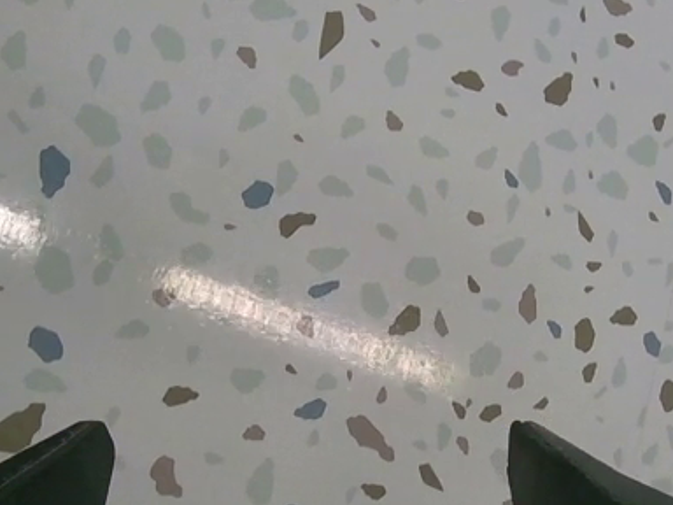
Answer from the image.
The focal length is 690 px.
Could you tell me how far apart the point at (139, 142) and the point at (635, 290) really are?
283mm
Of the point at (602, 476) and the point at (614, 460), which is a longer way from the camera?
the point at (614, 460)
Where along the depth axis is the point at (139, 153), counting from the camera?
308mm
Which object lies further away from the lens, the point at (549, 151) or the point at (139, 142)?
the point at (549, 151)
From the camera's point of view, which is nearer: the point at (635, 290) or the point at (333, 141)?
the point at (333, 141)
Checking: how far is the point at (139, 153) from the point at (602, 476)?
254mm
